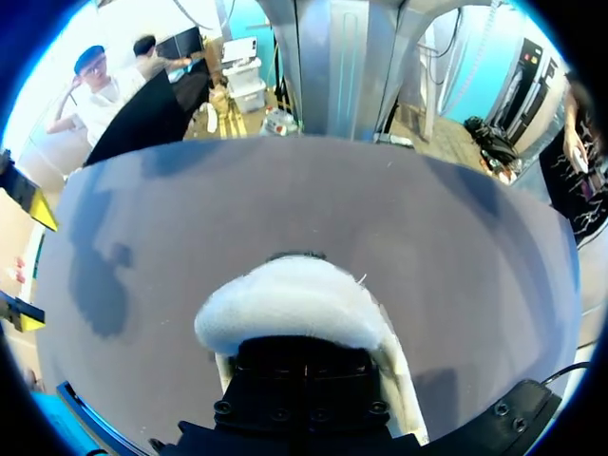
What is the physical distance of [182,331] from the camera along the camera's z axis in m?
0.141

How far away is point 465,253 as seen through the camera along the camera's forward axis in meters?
0.159

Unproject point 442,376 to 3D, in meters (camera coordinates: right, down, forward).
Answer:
(0.125, 0.129, 0.111)

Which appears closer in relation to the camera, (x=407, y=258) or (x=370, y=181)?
(x=407, y=258)

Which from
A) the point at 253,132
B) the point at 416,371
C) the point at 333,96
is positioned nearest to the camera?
the point at 416,371

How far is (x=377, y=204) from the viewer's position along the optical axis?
187 mm

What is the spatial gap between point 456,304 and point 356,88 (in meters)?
0.474

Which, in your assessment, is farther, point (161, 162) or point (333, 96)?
point (333, 96)

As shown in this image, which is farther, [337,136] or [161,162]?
[337,136]

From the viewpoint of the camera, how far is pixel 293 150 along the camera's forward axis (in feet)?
0.731

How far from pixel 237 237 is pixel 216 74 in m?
2.246

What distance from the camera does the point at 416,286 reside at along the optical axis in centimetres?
15.0

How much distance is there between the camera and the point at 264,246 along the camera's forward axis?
173 millimetres

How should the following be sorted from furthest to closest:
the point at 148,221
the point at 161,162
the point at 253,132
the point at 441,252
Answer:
the point at 253,132 > the point at 161,162 > the point at 148,221 > the point at 441,252

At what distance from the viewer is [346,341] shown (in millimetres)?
66

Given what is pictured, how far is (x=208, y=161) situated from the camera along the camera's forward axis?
22.4cm

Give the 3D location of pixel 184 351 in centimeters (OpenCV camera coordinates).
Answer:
(-10.5, 10.5, 13.3)

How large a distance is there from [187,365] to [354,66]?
565 mm

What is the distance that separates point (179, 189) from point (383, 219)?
0.763ft

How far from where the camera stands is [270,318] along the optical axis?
64mm

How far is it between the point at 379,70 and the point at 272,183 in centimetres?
42.9

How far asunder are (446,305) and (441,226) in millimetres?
81

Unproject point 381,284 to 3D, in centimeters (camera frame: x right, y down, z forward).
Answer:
(6.5, 4.3, 15.4)
